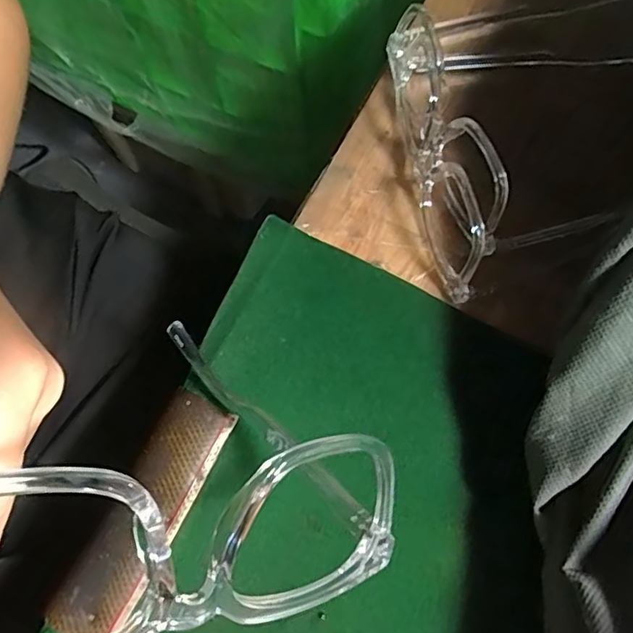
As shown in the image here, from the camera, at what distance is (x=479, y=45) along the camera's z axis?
0.353 meters

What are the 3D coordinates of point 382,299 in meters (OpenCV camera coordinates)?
(0.036, -0.009, 0.302)

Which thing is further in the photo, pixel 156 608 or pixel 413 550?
pixel 413 550

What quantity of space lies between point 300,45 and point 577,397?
449 mm

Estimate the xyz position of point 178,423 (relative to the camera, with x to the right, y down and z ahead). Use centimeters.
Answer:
(-6.8, 5.3, 27.5)

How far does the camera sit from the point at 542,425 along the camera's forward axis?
0.234 meters

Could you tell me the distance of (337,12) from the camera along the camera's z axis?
492 millimetres

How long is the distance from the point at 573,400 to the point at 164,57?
0.618m

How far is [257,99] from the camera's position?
2.152 feet

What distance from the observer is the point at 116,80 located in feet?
2.460

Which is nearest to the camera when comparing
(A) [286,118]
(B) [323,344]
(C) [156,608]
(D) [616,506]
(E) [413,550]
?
(C) [156,608]

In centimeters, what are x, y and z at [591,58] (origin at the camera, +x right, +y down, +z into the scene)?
(16.5, -15.5, 33.9)

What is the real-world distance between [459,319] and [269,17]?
374 millimetres

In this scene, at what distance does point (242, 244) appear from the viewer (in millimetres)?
1067

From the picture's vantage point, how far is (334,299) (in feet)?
0.990

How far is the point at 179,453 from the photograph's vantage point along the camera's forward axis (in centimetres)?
27.0

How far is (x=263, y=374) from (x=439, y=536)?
0.380 feet

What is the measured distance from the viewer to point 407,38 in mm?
332

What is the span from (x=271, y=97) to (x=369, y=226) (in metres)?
0.394

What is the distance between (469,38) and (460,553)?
30.2 centimetres

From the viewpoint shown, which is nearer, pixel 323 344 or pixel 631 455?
pixel 631 455

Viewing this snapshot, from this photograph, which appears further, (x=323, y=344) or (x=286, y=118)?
(x=286, y=118)

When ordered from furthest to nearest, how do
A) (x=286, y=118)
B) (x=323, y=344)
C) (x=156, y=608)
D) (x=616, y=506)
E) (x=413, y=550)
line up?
(x=286, y=118)
(x=323, y=344)
(x=413, y=550)
(x=616, y=506)
(x=156, y=608)
